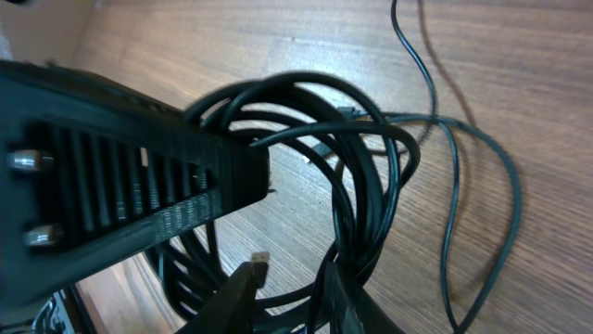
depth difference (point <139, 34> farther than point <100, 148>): 44 centimetres
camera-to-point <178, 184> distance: 9 centimetres
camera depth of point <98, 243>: 8 centimetres
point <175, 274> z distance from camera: 11 centimetres
